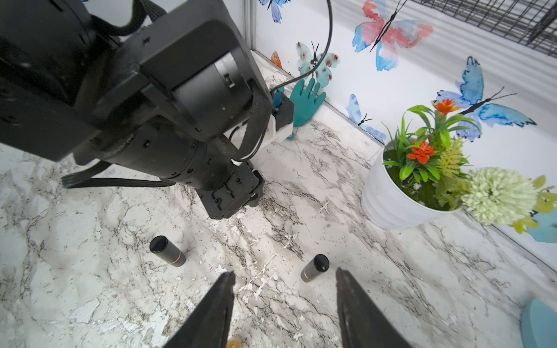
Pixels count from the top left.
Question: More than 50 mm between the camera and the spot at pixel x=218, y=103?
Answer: yes

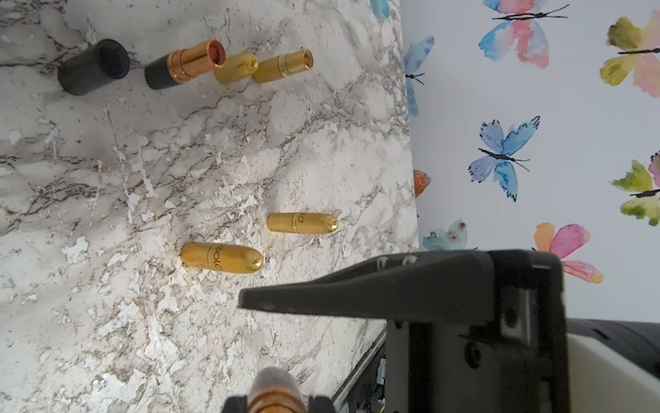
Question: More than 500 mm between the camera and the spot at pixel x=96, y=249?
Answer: no

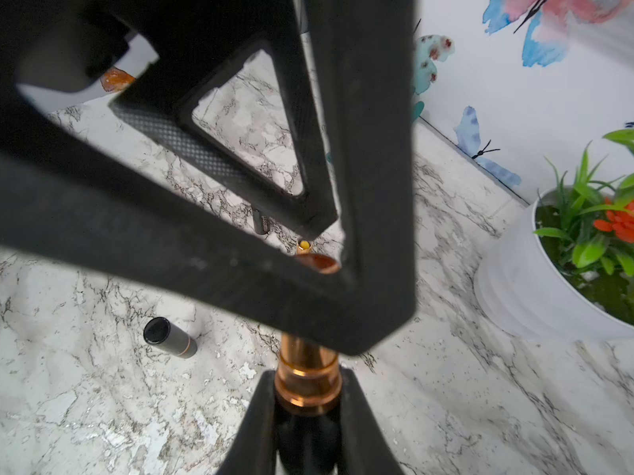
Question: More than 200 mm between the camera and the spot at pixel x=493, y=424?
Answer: yes

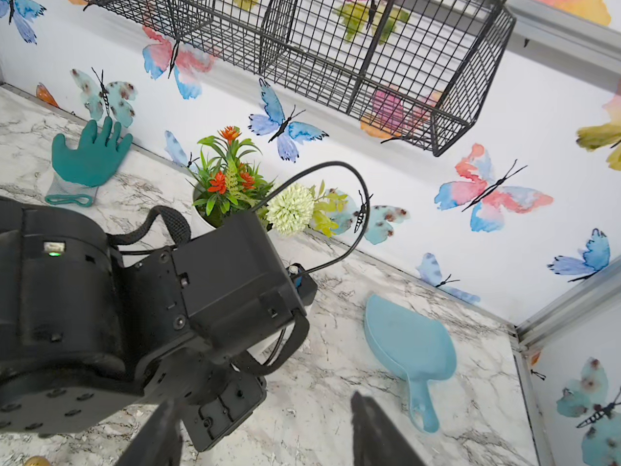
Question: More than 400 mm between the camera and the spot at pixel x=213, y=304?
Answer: no

